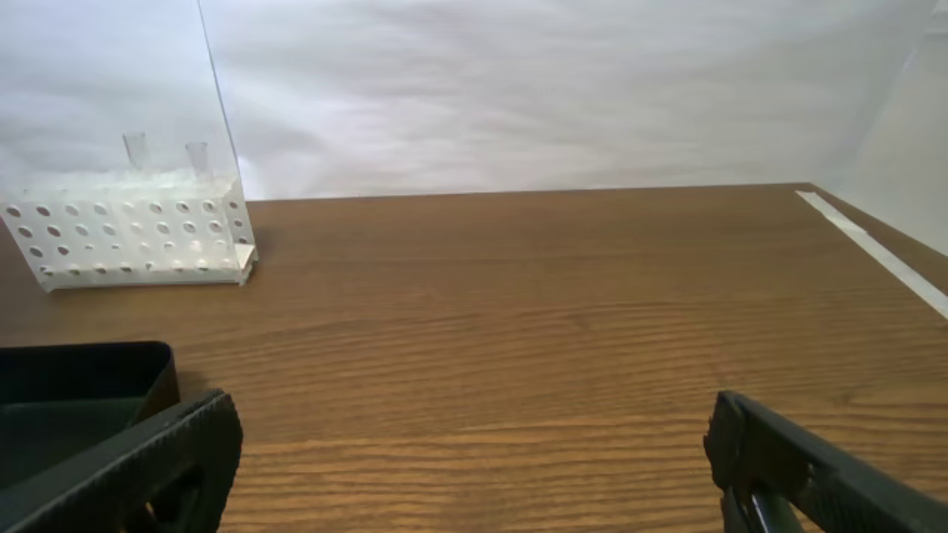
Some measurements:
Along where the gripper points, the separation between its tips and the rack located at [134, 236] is 27.3 centimeters.
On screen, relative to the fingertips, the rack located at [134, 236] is higher.
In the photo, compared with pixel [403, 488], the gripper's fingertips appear higher.
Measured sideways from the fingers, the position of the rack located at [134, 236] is 31.0 centimeters left.
